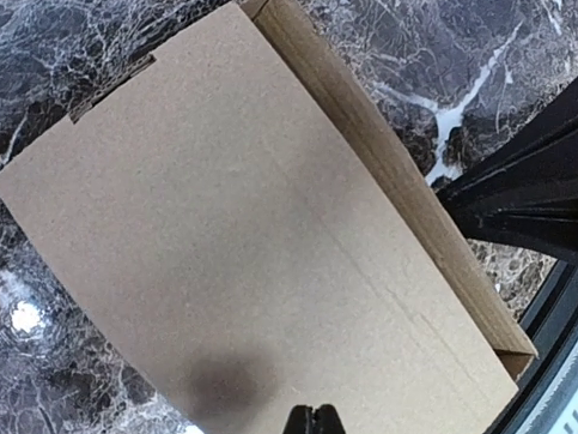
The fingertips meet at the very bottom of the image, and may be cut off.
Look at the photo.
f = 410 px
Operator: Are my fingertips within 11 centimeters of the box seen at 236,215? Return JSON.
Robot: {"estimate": true}
